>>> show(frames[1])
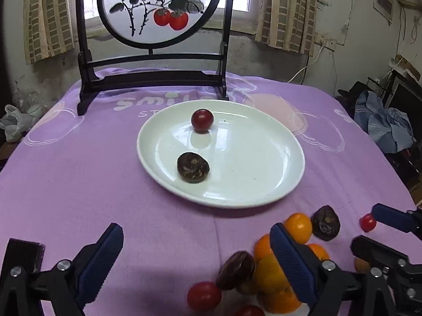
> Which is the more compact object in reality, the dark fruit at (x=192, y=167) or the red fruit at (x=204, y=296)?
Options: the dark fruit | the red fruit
the red fruit
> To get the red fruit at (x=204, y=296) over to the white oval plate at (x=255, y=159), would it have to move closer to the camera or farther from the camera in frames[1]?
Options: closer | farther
farther
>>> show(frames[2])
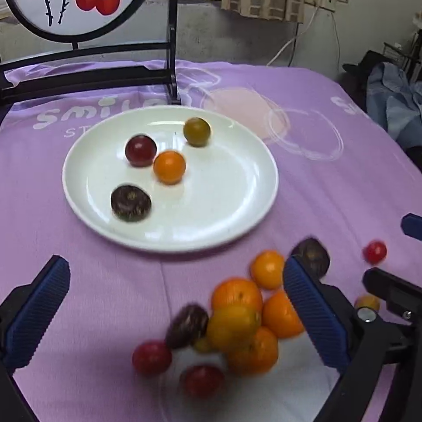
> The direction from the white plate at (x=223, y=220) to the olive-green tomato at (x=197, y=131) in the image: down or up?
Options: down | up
up
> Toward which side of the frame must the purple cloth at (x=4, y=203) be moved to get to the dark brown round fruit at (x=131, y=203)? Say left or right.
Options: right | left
right
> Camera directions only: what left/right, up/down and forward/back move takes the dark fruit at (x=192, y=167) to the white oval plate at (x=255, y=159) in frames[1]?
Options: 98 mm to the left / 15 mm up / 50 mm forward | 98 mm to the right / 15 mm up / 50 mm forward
98 mm to the right / 15 mm up / 50 mm forward
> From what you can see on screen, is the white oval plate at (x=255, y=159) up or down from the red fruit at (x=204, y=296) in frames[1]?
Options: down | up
up
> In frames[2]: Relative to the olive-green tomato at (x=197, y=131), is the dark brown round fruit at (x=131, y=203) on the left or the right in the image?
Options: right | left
left
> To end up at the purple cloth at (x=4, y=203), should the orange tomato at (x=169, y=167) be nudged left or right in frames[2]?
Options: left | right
left
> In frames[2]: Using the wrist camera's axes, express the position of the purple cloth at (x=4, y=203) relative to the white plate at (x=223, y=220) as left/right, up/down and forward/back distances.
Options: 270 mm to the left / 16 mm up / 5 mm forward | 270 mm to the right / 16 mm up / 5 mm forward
270 mm to the left / 16 mm up / 5 mm forward
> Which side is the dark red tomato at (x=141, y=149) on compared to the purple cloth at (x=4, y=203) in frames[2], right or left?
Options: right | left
right
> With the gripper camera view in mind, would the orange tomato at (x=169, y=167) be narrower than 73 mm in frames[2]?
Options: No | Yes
Yes
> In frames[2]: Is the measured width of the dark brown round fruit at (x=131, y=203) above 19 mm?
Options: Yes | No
Yes
